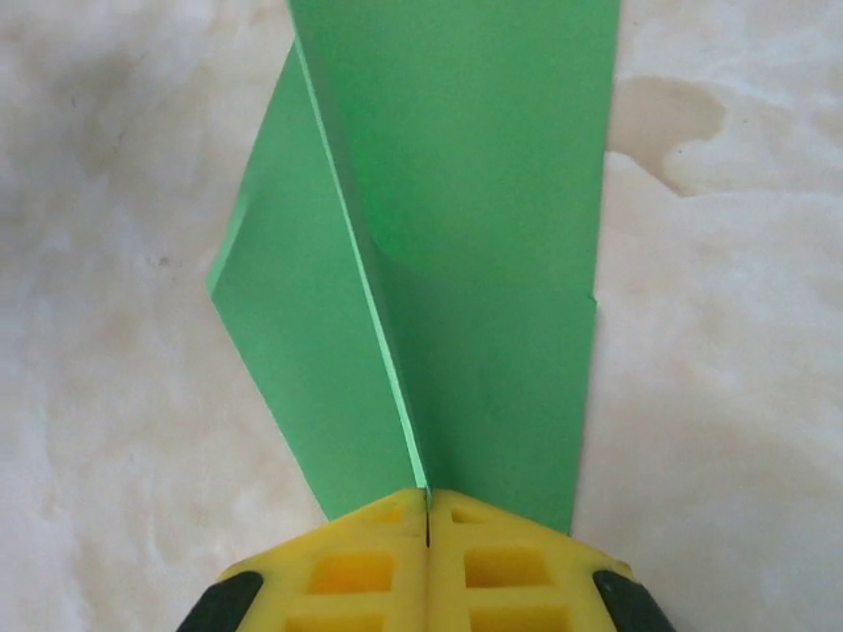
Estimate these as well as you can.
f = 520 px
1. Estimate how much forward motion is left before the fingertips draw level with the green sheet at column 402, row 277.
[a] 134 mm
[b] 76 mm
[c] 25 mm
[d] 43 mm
[d]
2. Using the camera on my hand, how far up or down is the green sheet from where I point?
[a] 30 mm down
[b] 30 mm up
[b]
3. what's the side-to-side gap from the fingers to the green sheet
5 mm left
